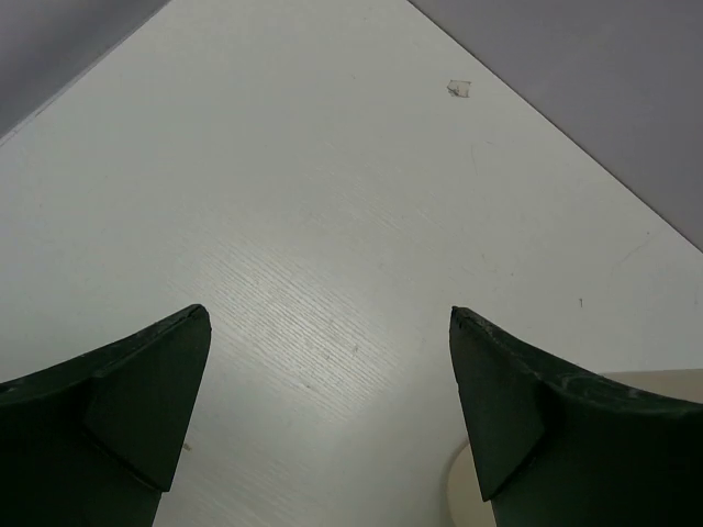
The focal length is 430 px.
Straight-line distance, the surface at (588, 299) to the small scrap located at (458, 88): 10.5 inches.
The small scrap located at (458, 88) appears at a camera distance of 18.3 inches.
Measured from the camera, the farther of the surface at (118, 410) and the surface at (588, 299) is the surface at (588, 299).
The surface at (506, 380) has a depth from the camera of 3.8 inches.
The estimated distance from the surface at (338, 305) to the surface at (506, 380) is 11.1 inches.
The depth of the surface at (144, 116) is 14.2 inches.
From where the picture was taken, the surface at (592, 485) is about 2.6 inches away.
